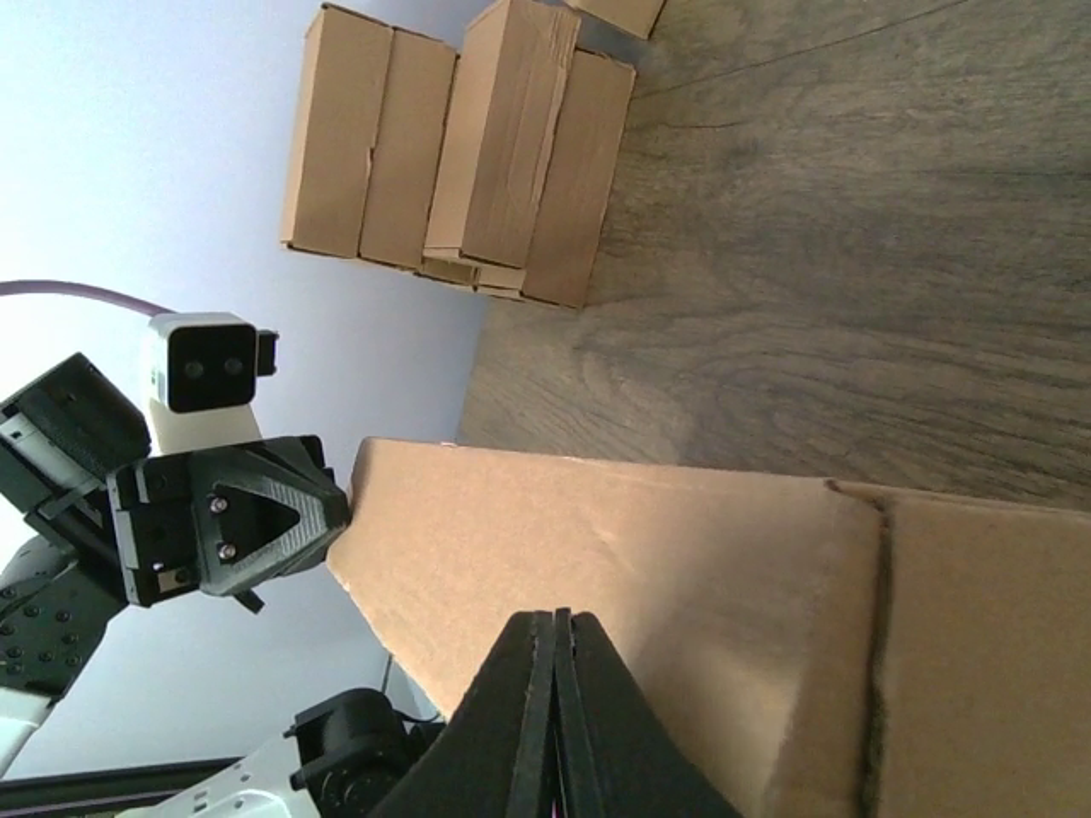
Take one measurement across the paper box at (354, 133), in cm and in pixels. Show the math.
Actual size ≈ 11.0 cm
Opposite edges: (297, 124), (438, 148)
Size in pixels = √((438 - 297)² + (148 - 124)²) = 143 px
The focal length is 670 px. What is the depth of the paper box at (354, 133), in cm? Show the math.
Distance = focal length × actual size / size in pixels = 670 × 11.0 / 143 = 51.5 cm
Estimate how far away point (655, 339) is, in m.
0.426
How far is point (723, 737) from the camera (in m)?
0.083
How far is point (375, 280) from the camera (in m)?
0.704
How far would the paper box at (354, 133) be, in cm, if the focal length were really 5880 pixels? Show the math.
Distance = focal length × actual size / size in pixels = 5880 × 11.0 / 143 = 452.3 cm
